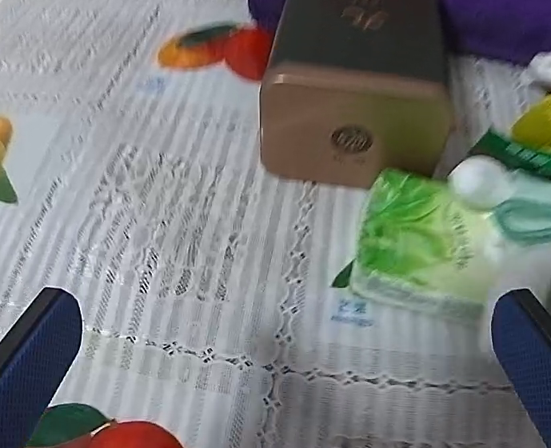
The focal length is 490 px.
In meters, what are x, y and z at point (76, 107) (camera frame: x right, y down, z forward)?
(-0.115, -0.064, 0.261)

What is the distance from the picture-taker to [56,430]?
6.62 inches

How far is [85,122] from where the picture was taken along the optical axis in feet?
0.835

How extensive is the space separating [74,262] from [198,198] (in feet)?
0.215

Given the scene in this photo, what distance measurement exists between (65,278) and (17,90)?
0.142 m

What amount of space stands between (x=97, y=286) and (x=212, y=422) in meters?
0.077

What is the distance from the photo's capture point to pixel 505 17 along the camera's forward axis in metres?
0.263

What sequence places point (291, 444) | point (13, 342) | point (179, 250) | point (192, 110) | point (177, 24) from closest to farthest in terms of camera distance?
point (13, 342), point (291, 444), point (179, 250), point (192, 110), point (177, 24)

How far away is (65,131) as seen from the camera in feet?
0.820

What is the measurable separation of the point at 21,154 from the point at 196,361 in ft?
0.488

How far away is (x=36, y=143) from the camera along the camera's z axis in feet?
0.804

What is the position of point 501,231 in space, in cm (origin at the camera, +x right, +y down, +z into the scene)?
(8.5, 0.5, 17.2)

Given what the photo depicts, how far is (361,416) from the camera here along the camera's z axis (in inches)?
6.93

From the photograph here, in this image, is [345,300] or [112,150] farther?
[112,150]

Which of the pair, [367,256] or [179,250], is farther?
[179,250]

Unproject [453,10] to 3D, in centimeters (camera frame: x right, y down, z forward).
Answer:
(10.9, -12.7, 26.5)

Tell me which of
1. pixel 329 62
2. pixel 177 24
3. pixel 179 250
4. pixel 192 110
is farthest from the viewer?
pixel 177 24

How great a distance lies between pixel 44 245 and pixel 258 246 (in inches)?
3.95

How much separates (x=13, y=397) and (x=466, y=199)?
0.169 meters

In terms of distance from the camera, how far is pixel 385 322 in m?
0.196

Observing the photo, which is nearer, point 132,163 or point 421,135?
point 421,135

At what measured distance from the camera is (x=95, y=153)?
0.795ft

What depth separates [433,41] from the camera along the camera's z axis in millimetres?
201
